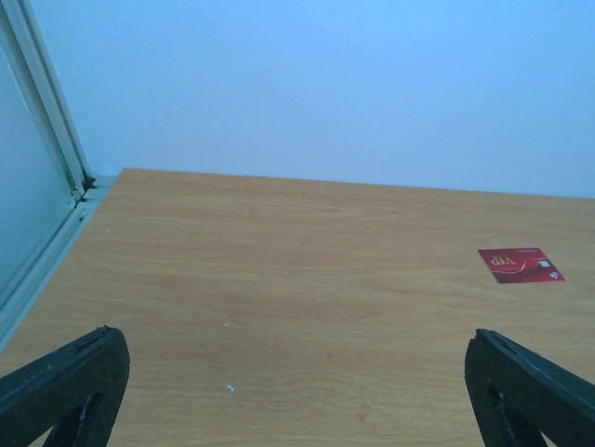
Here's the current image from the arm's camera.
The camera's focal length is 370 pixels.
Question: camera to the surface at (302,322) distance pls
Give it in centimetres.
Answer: Approximately 35.3 centimetres.

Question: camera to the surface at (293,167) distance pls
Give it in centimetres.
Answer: Approximately 52.4 centimetres.

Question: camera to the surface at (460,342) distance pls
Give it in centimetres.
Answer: Approximately 34.9 centimetres.

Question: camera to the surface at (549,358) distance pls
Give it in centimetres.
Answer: Approximately 34.1 centimetres.

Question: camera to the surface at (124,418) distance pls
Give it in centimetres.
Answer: Approximately 27.8 centimetres.

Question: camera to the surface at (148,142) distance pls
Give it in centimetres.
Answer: Approximately 50.3 centimetres.

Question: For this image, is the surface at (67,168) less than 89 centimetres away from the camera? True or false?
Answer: True

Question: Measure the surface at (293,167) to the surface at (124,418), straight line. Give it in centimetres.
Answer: Straight line: 36.0 centimetres.

